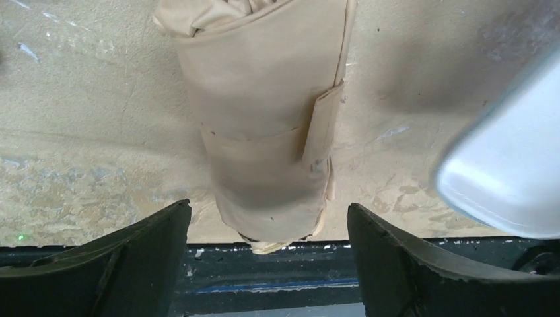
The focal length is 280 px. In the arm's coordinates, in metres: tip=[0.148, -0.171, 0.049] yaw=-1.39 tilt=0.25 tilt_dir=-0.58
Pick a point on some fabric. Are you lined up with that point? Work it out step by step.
Fabric: at (275, 187)
Spot straight below the gripper: (260, 159)
Offset right in the picture ≈ 0.001 m
Offset up in the picture ≈ 0.023 m, after correcting for the viewing angle (in raw pixels, the point is below the landing spot)
Picture right, in the arm's axes = (cos(yaw), sin(yaw)) = (cos(-1.39), sin(-1.39)) = (0.180, -0.984)
Picture up, in the arm's axes = (-sin(yaw), cos(yaw)) = (0.984, 0.180)
Move = offset right × picture right + offset up × picture up = 0.001 × (0.180, -0.984) + 0.023 × (0.984, 0.180) = (0.023, 0.003) m
New position = tip + move = (0.148, -0.171) + (0.023, 0.003) = (0.171, -0.168) m
Distance to move = √(0.023² + 0.003²) = 0.023 m
Lined up (within 0.02 m)? 0.023 ≥ 0.02, so no
